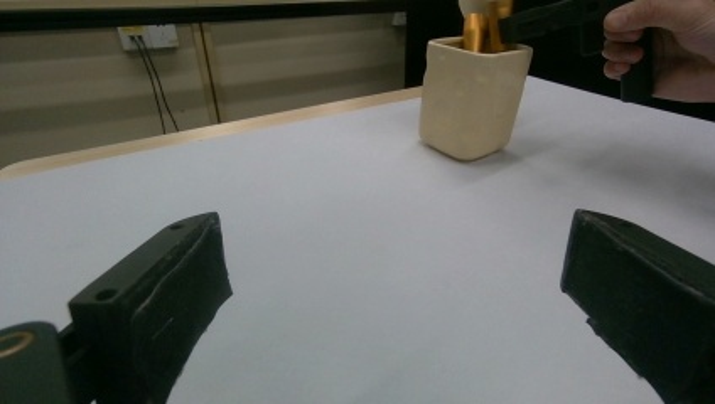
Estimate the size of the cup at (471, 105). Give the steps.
Real size ≈ 10.0 cm
Endpoints: (465, 158), (479, 53)
Size in pixels = √((479 - 465)² + (158 - 53)²) = 106 px
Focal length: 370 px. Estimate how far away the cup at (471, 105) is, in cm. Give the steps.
Depth = focal length × real size / size in pixels = 370 × 10.0 / 106 = 34.9 cm
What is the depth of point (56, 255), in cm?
25.2
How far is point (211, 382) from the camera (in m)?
0.18
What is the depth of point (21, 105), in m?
1.11
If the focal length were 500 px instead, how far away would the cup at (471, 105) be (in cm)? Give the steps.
Depth = focal length × real size / size in pixels = 500 × 10.0 / 106 = 47.2 cm
